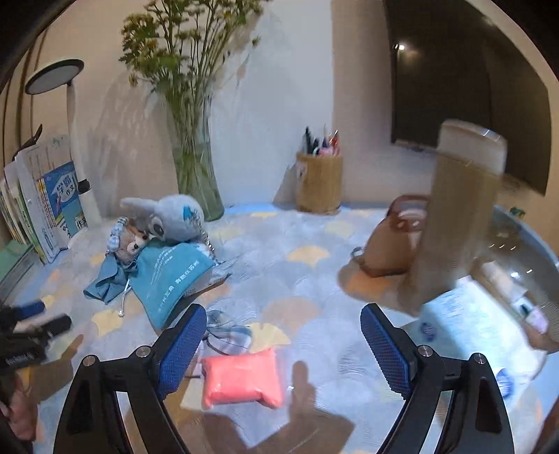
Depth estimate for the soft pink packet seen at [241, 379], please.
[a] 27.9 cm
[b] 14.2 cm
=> b
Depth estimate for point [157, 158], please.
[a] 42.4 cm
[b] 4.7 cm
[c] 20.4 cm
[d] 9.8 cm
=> a
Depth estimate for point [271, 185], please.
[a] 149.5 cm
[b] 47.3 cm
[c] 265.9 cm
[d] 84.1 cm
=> b
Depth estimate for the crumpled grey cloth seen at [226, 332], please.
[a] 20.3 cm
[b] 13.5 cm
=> a
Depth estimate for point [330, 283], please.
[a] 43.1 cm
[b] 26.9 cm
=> b
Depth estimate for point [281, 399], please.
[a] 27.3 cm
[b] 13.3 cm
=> b
